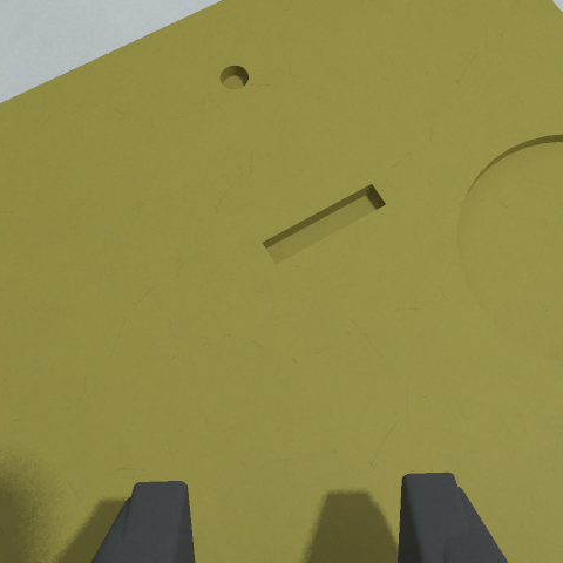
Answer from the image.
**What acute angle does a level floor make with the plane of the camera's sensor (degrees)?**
21

